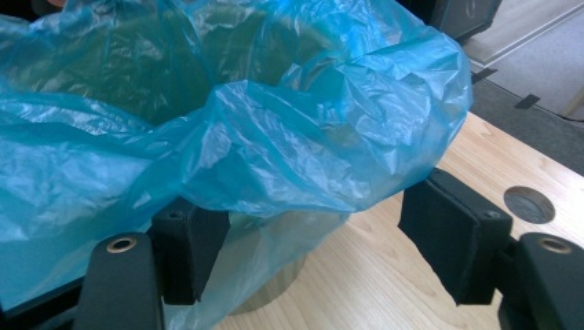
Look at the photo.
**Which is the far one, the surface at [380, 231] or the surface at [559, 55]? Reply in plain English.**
Out of the surface at [380, 231] and the surface at [559, 55], the one further from the camera is the surface at [559, 55].

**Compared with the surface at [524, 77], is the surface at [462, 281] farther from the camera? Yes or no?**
no

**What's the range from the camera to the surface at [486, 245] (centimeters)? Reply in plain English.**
The surface at [486, 245] lies at roughly 6.9 cm from the camera.

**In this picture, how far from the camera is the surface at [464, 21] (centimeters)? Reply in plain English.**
The surface at [464, 21] sits 147.7 cm from the camera.

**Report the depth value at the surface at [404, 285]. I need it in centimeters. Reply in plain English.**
The depth of the surface at [404, 285] is 28.8 cm.

